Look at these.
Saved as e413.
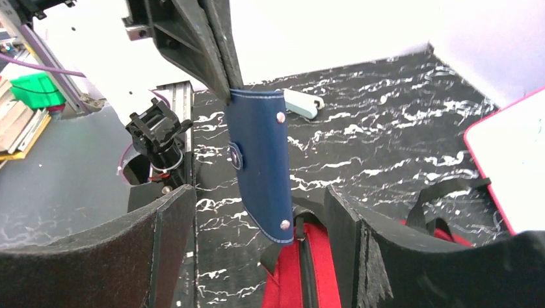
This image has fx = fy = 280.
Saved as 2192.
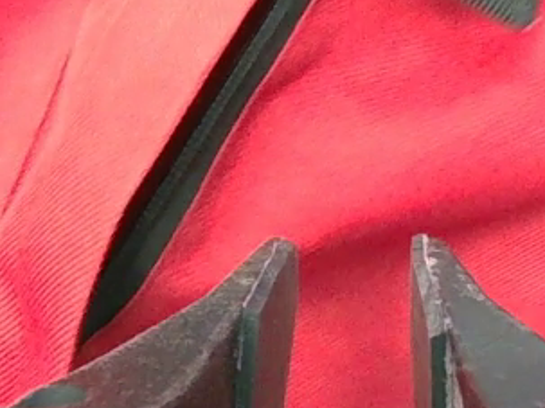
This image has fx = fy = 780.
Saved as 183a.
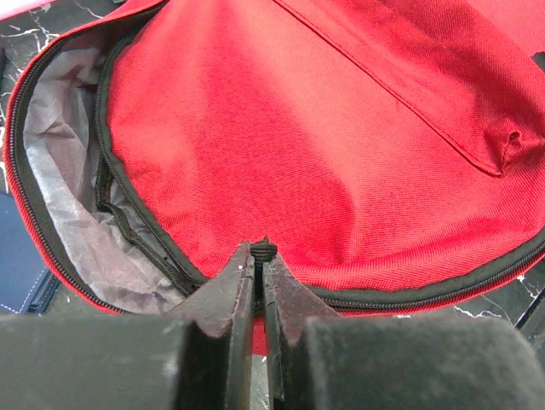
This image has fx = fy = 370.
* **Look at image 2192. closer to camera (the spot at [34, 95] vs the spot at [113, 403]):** the spot at [113, 403]
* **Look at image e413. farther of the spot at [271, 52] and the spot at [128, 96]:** the spot at [271, 52]
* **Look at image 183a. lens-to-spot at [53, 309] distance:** 27 cm
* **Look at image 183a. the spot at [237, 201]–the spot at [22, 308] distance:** 18 cm
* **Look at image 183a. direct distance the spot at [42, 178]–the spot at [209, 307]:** 15 cm
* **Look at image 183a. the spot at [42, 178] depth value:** 19 cm
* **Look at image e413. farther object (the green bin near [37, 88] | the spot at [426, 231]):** the green bin near [37, 88]
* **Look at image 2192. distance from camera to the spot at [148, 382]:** 8 cm
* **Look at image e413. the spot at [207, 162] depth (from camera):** 60 cm
